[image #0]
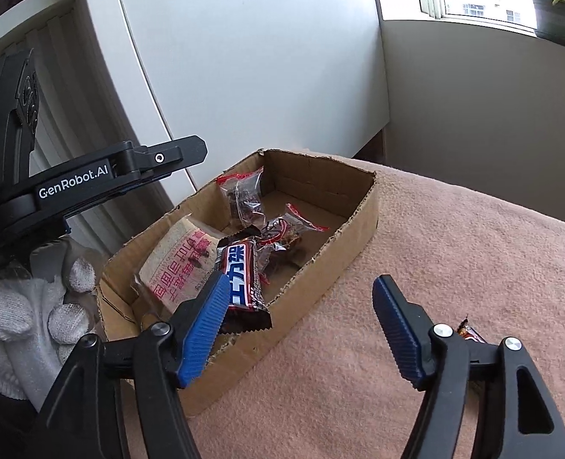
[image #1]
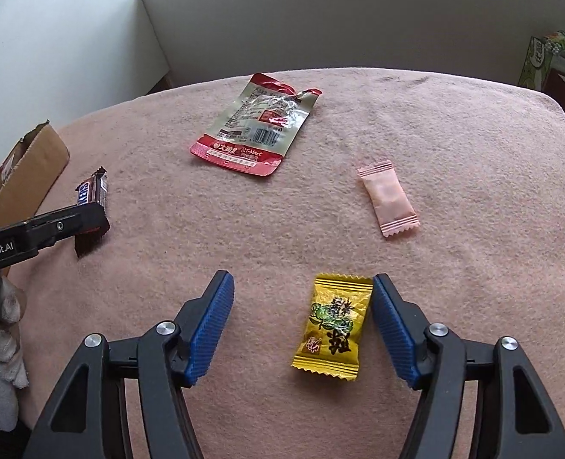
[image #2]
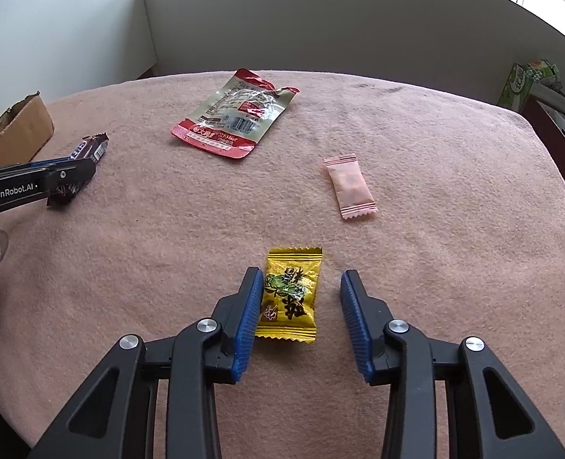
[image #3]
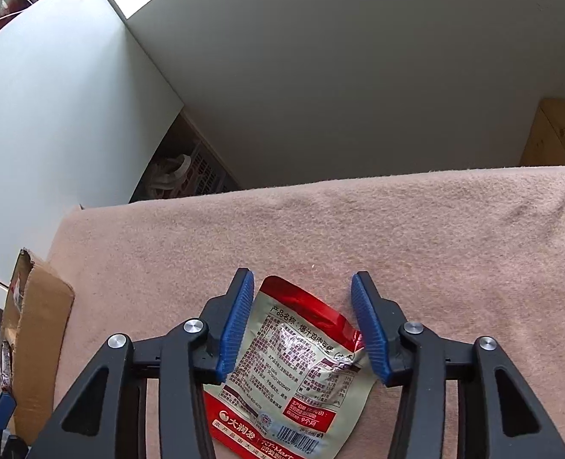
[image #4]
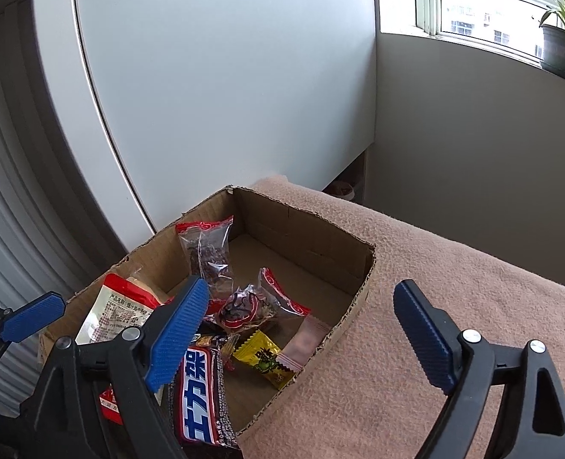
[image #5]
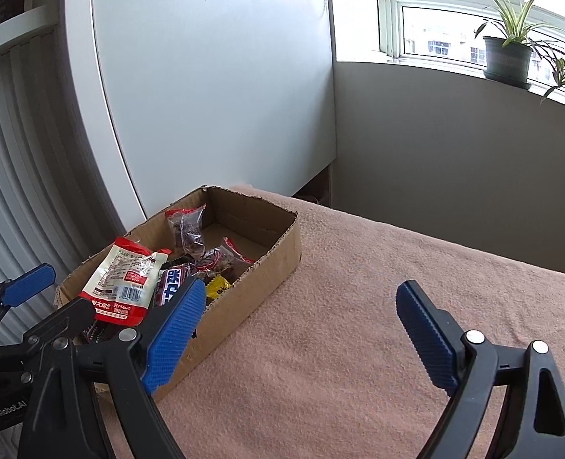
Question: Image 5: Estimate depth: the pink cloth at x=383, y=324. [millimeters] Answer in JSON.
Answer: {"value_mm": 227}

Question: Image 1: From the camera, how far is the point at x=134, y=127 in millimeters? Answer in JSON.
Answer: {"value_mm": 254}

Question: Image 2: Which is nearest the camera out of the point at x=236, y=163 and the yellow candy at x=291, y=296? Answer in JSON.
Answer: {"value": "yellow candy at x=291, y=296"}

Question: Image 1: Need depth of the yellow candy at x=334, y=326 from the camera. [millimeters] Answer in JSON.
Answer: {"value_mm": 105}

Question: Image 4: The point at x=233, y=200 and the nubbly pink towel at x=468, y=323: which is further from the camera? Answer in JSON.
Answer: {"value": "point at x=233, y=200"}

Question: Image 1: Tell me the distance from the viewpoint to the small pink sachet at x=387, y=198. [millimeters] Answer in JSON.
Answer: {"value_mm": 140}

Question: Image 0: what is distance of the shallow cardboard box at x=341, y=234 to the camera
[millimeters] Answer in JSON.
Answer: {"value_mm": 185}

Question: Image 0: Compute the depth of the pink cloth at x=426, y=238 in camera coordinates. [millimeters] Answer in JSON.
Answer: {"value_mm": 232}

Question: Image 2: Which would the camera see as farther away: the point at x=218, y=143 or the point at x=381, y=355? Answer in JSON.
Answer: {"value": "point at x=218, y=143"}

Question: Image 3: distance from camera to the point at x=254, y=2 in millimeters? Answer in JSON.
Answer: {"value_mm": 371}

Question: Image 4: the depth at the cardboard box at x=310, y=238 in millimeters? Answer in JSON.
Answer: {"value_mm": 226}

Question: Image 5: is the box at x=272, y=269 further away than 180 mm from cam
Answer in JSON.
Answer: {"value": true}

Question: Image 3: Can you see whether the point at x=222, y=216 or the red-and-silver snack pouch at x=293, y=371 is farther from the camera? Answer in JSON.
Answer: {"value": "point at x=222, y=216"}

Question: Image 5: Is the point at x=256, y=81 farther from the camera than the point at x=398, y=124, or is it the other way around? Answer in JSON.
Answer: {"value": "point at x=398, y=124"}

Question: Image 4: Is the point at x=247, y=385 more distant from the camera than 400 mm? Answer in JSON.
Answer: {"value": false}

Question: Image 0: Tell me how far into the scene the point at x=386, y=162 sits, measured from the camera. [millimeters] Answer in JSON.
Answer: {"value_mm": 825}

